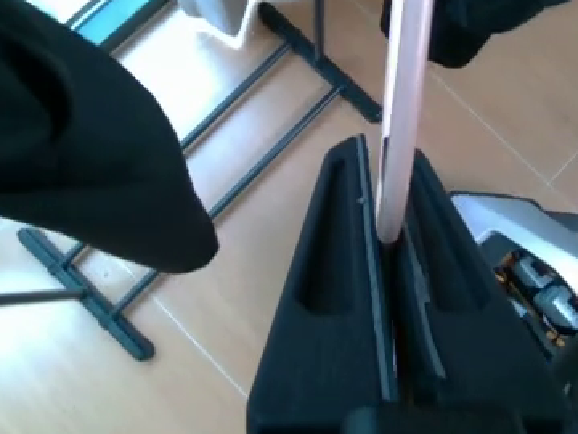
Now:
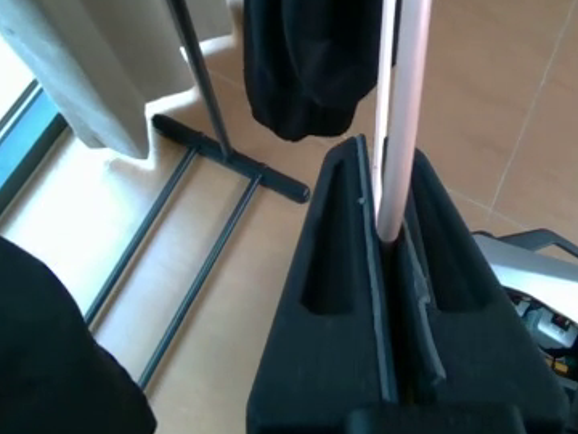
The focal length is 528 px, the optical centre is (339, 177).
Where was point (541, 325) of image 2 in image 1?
[557, 302]
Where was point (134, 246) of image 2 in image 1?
[213, 117]
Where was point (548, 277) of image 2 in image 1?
out of view
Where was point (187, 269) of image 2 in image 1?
[253, 151]
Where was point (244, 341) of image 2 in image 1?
[286, 229]
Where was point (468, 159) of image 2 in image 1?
[544, 129]
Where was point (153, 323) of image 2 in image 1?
[212, 189]
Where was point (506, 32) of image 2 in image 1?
out of view
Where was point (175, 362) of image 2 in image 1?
[222, 228]
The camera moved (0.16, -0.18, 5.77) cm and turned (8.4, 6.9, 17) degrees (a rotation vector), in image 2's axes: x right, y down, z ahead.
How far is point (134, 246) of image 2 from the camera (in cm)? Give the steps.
In image 1: (213, 117)
Lens distortion: small
With the camera's turn undone = (213, 117) rotated by (-8.4, -6.9, -17) degrees = (143, 243)
Parallax in x = 143 - 134 = 9 px, too small to triangulate
Depth by eye ~ 112.8 cm
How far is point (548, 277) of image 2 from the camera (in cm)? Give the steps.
In image 1: out of view, so can't triangulate
Depth by eye ~ 92.4 cm
